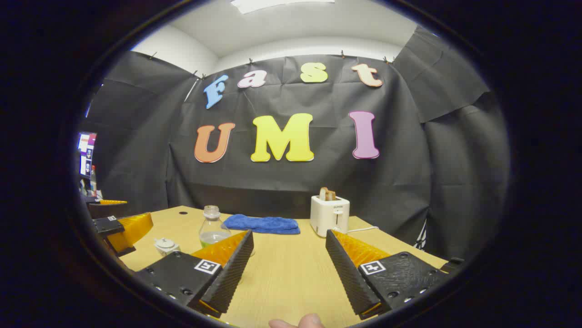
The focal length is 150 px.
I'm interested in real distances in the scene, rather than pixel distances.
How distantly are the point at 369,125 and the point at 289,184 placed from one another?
1.889 ft

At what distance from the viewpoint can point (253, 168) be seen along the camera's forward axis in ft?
2.69

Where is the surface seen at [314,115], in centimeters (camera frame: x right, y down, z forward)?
(13.3, -34.8, 81.2)

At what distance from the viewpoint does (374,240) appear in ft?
1.33

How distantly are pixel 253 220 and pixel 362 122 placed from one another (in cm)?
81.7

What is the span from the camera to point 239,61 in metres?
1.17

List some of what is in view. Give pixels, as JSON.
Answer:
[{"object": "teapot", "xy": [166, 246]}]

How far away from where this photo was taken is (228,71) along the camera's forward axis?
110.8 centimetres

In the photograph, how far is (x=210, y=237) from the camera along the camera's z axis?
189 mm

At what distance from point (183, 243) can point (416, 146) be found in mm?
1205

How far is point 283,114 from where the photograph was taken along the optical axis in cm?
86.0

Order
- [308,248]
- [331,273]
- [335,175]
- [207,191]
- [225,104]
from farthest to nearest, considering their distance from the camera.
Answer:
[225,104]
[207,191]
[335,175]
[308,248]
[331,273]

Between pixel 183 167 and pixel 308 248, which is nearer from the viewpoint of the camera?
pixel 308 248

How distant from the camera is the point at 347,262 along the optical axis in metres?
0.08

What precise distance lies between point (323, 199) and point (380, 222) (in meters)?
0.40

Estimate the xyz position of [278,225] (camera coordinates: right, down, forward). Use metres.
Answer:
(-0.064, 0.287, 0.595)

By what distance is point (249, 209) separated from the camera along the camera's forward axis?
0.79m

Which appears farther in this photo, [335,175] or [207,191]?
[207,191]
